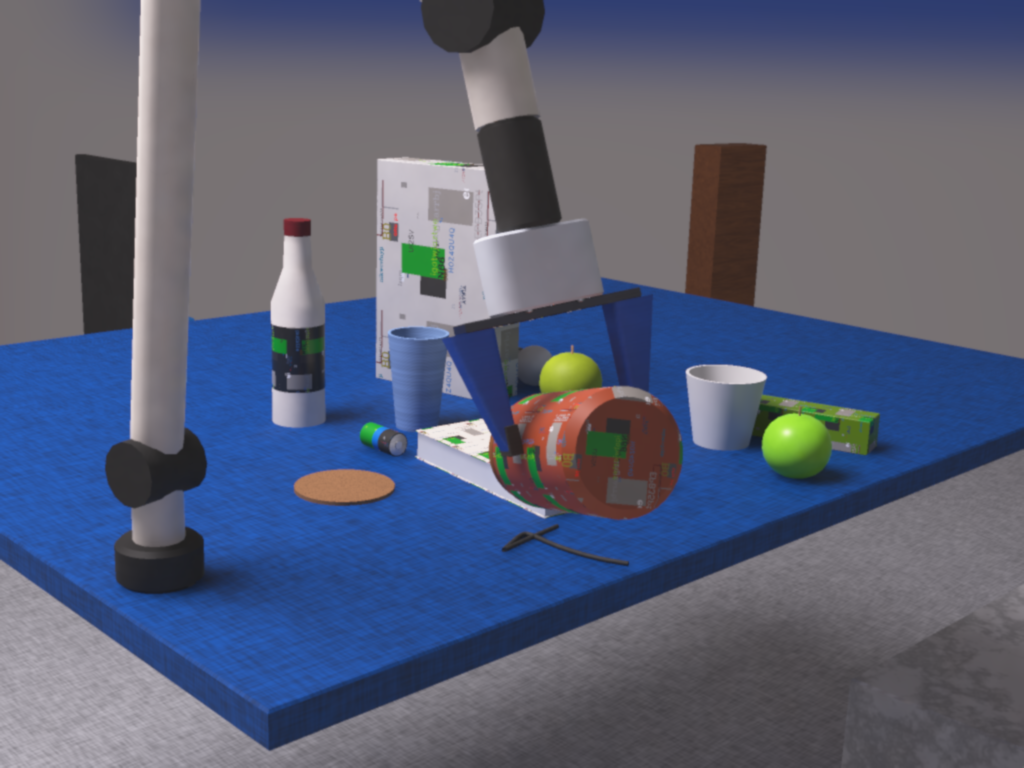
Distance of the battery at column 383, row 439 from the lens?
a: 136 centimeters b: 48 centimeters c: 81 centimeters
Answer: a
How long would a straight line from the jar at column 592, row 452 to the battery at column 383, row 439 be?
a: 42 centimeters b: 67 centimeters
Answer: b
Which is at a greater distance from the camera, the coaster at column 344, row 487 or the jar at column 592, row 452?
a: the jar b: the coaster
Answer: b
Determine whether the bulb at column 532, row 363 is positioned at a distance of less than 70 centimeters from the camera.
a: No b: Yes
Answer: a
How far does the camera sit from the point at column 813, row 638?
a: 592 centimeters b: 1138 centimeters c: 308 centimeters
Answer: c
